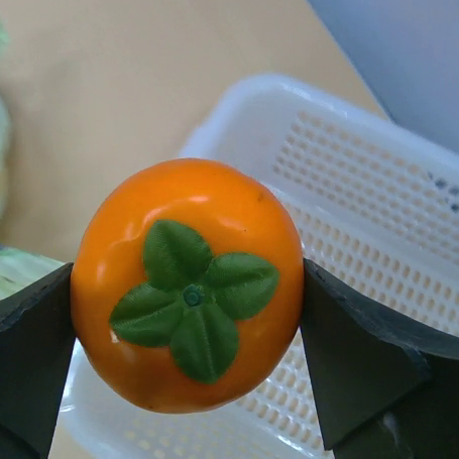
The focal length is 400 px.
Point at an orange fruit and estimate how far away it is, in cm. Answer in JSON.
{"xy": [187, 274], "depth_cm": 11.2}
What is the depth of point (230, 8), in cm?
41.1
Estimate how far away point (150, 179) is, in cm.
12.2
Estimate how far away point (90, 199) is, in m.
0.361
